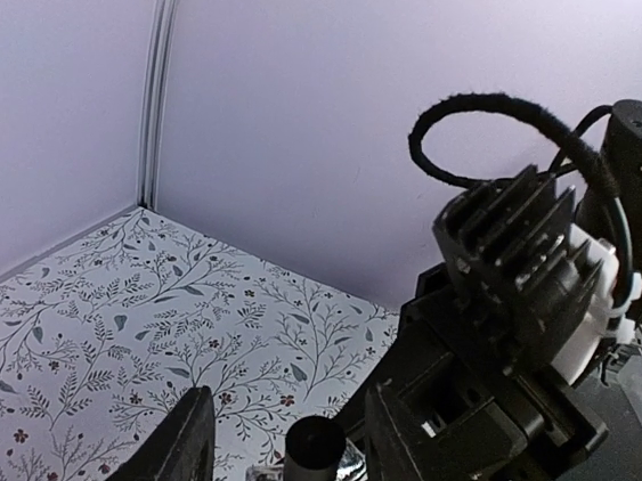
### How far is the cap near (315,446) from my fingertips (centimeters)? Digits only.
1.4

